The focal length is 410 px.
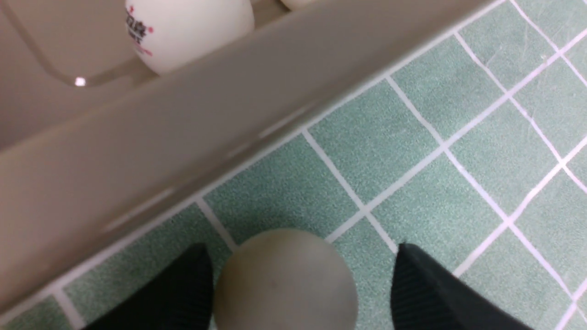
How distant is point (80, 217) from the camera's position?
4.3 centimetres

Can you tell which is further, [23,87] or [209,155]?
[23,87]

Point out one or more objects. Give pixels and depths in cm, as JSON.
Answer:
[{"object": "white ball", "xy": [284, 280], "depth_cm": 10.1}]

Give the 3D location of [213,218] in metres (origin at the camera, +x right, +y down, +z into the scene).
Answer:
(-0.027, 0.016, 0.136)

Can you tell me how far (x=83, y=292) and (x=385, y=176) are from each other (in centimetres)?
10.8

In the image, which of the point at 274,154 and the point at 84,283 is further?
the point at 274,154

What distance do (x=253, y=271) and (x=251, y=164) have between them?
0.165 feet

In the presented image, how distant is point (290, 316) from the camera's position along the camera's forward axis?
98mm

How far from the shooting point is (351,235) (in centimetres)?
14.7

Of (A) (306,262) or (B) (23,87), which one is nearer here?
(A) (306,262)

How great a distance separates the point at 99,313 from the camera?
118 mm

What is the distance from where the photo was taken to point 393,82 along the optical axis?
0.573ft

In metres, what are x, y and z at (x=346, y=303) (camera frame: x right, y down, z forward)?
(0.013, 0.034, 0.105)

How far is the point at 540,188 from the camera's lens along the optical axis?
17.8cm

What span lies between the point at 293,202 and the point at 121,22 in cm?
8.8

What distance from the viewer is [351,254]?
0.145m

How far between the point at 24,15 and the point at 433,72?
158 millimetres

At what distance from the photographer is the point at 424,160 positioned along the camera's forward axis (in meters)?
0.166
